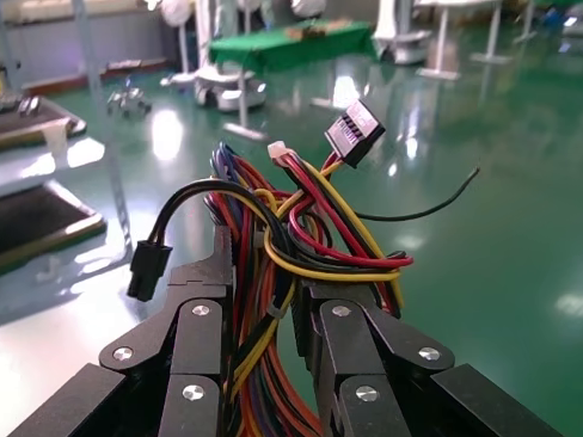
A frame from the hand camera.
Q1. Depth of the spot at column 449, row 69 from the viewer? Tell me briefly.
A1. It's about 6.09 metres away.

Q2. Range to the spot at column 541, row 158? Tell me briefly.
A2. 3.71 metres or so.

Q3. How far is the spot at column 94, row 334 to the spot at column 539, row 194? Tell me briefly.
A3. ~2.93 metres

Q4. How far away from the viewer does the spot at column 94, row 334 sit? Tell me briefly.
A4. The depth is 0.93 metres.

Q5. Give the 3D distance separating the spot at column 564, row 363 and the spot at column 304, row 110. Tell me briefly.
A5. Estimated: 3.44 metres.

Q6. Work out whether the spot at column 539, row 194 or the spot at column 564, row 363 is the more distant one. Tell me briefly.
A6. It would be the spot at column 539, row 194.

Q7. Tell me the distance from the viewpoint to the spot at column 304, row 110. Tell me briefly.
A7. I'd say 4.92 metres.

